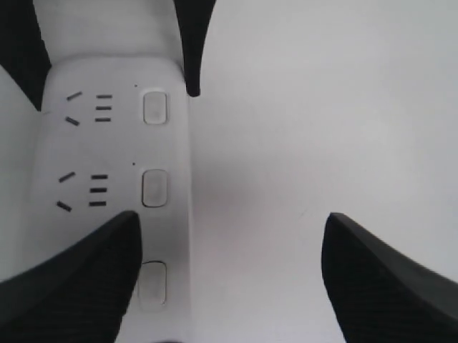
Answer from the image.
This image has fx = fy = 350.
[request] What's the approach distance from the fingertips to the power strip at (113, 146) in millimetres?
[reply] 57 mm
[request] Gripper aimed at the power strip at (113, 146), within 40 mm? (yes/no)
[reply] no
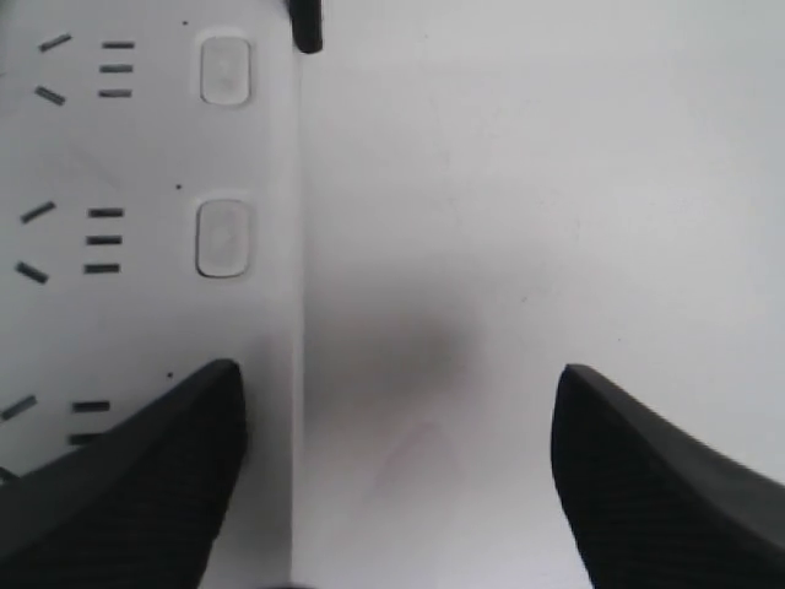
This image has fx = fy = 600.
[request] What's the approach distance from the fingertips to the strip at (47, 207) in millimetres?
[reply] 27 mm
